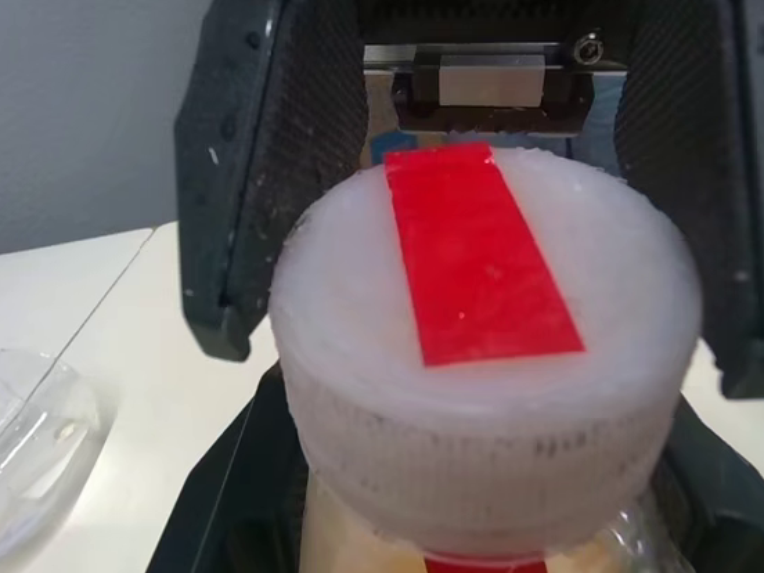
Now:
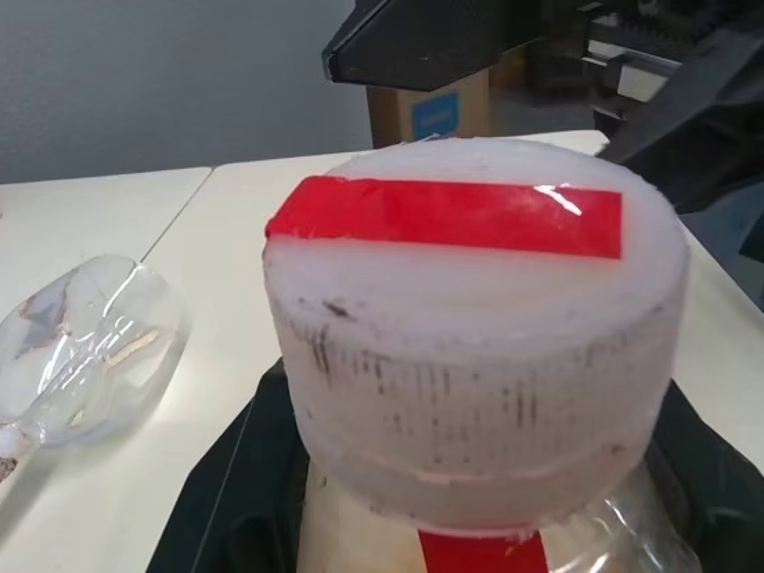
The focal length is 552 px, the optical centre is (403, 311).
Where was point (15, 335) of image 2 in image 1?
out of view
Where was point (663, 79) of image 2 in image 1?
hidden
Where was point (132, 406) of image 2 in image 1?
[40, 512]
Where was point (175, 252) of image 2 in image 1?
[96, 332]
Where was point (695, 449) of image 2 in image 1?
on the gripper
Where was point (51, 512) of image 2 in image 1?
out of view
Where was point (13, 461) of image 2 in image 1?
out of view
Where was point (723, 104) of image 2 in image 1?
moved
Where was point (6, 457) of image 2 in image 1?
out of view
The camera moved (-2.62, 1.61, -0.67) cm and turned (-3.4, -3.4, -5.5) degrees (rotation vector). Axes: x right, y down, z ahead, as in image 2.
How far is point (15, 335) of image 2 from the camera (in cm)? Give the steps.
In image 1: out of view, so can't triangulate
Depth ≈ 32.2 cm
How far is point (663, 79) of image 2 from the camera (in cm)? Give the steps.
In image 1: hidden, so can't triangulate
Depth ≈ 11.9 cm
